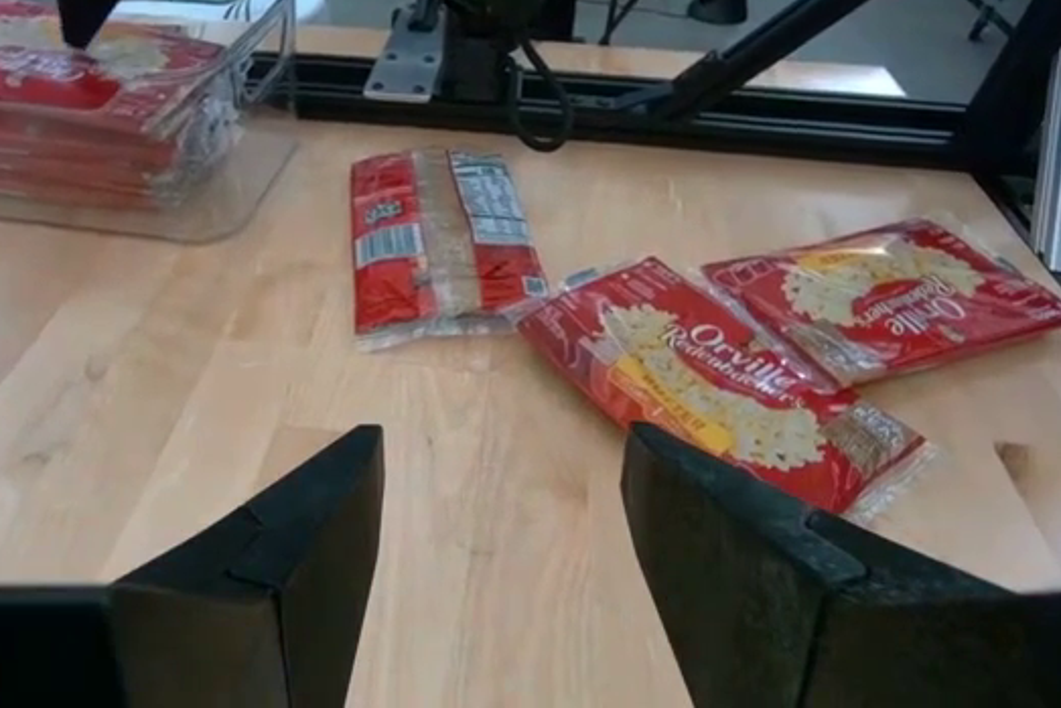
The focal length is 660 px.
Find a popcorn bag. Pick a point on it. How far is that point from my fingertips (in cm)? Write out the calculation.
Where the fingertips would meet: pixel (506, 464), depth ≈ 11.0 cm
Popcorn bag: pixel (676, 366), depth ≈ 30.9 cm
Forward = object depth − fingertip depth = 30.9 − 11.0 = 19.9 cm
Right of the fingertips ≈ 9.8 cm
Down from the fingertips ≈ -1.1 cm
Total distance = √(forward² + right² + down²) = √(19.9² + 9.8² + (-1.1)²) = 22.2 cm
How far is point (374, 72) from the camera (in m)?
0.500
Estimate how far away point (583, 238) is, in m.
0.399
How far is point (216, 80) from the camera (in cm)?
36.6
